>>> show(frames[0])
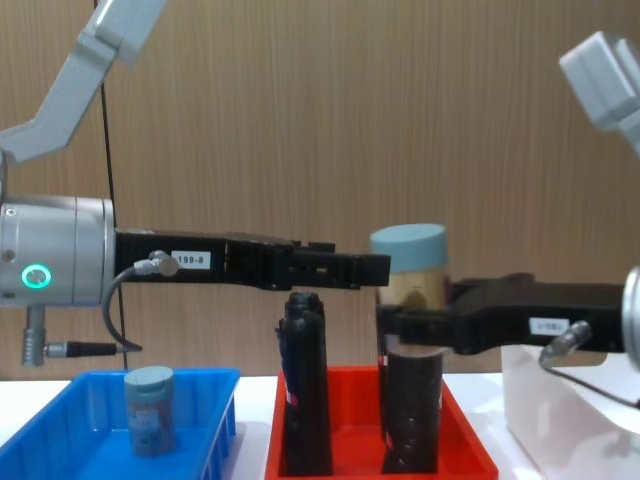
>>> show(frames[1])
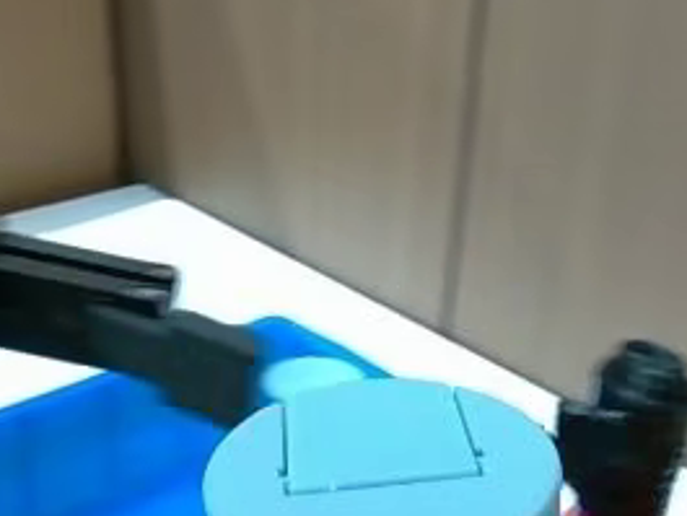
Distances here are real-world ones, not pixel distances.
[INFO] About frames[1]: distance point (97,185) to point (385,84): 14.1 inches
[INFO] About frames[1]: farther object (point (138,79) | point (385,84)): point (138,79)
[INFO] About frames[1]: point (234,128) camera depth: 33.2 inches
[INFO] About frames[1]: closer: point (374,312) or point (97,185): point (374,312)
